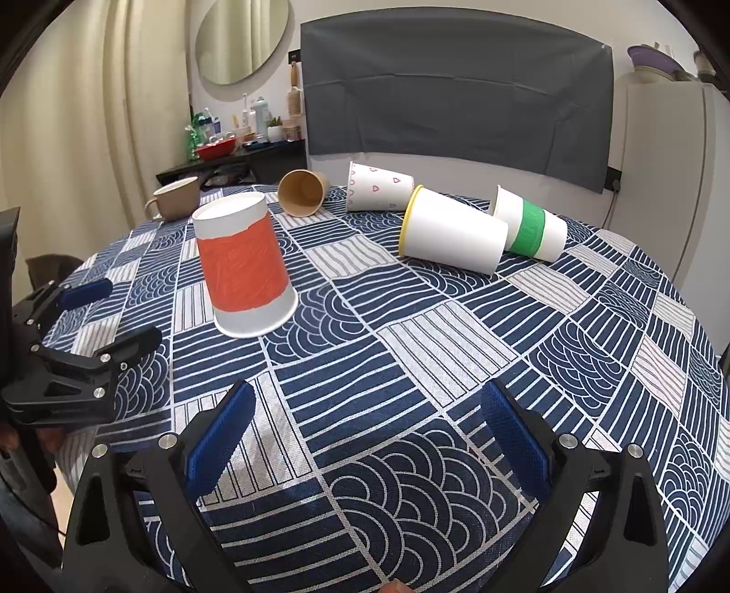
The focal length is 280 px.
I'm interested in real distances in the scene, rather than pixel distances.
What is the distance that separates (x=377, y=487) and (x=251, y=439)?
0.07 meters

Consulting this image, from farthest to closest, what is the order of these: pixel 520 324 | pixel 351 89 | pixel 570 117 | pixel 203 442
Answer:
pixel 351 89 → pixel 570 117 → pixel 520 324 → pixel 203 442

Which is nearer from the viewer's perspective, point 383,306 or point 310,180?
point 383,306

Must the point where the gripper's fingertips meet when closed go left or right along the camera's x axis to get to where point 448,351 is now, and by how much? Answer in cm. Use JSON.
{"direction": "right", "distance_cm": 5.5}

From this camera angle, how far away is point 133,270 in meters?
0.29

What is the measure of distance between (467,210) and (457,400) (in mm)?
167

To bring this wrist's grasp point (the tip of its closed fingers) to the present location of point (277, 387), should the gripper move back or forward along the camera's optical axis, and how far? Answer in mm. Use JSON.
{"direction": "forward", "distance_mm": 31}

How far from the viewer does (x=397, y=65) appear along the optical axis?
2.326ft

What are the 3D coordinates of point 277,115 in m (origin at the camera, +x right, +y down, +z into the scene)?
(-0.366, -0.794, 0.950)

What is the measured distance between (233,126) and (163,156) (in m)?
0.37

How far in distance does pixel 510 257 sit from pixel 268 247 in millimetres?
250

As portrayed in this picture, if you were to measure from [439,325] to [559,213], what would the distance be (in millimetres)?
955

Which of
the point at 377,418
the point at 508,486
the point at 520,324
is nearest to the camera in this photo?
the point at 508,486

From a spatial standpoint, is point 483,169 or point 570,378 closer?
point 570,378

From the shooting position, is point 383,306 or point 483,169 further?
point 483,169

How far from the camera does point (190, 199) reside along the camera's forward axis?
438 mm

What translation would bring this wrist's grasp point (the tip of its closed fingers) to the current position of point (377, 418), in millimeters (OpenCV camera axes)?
(6, 25, 14)

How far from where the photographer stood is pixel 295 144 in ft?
3.17

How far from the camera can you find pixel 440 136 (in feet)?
2.69

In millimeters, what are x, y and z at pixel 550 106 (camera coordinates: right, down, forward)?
(618, -657, 600)

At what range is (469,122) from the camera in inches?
29.68

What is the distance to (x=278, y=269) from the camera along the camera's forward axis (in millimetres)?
194

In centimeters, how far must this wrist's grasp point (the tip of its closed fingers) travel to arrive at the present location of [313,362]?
5.8

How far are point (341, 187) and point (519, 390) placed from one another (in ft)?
1.57

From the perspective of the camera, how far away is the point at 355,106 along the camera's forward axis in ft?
2.79

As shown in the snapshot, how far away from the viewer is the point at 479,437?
0.425 ft

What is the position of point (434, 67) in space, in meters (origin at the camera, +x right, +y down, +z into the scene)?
(0.236, -0.797, 0.673)
